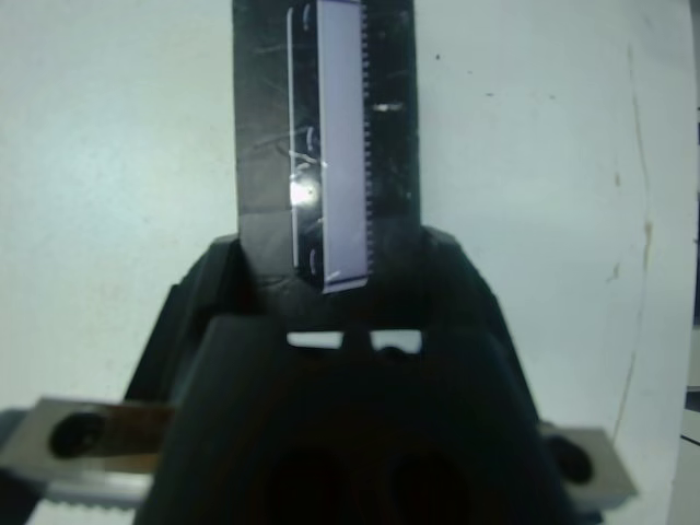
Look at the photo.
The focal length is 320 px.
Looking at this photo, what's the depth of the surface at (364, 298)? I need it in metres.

0.096 m

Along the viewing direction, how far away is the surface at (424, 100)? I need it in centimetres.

15.7 cm

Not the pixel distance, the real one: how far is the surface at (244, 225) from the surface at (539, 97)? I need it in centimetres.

16.4 cm

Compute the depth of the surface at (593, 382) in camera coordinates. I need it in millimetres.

172 mm

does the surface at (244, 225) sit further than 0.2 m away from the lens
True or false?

false

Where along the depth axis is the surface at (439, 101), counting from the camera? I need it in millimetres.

158 mm

